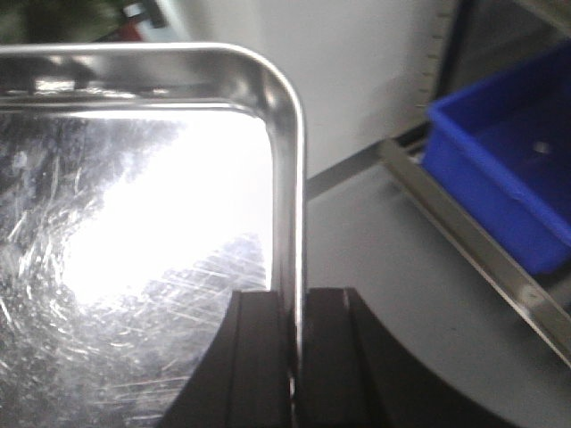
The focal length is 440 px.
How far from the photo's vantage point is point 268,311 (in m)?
0.101

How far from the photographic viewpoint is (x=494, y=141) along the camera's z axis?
1106mm

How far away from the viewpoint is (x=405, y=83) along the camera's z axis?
1157mm

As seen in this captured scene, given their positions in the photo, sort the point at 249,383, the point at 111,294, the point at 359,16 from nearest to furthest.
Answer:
1. the point at 249,383
2. the point at 111,294
3. the point at 359,16

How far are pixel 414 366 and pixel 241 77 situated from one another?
0.456ft

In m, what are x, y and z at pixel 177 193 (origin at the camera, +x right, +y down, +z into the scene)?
(-0.047, -0.002, 0.196)

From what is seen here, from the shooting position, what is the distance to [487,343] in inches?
40.20

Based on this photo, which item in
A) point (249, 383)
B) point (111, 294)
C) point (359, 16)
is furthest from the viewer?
point (359, 16)

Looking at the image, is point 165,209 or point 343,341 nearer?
point 343,341

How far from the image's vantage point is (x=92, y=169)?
0.199 m

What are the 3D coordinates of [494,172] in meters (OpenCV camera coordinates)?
(0.383, -0.049, 0.813)

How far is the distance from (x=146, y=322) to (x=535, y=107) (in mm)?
1221

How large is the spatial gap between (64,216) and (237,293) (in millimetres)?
115

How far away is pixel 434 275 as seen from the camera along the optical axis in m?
1.100

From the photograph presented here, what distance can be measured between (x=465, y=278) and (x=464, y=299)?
0.051 metres

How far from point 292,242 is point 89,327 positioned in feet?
0.294

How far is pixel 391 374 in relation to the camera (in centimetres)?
7.5

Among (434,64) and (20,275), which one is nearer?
(20,275)

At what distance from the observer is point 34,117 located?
0.208 metres

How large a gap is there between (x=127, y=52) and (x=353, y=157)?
113.3 centimetres

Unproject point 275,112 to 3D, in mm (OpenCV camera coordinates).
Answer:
(-4, -36, 185)

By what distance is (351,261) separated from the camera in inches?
44.81

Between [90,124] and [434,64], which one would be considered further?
[434,64]
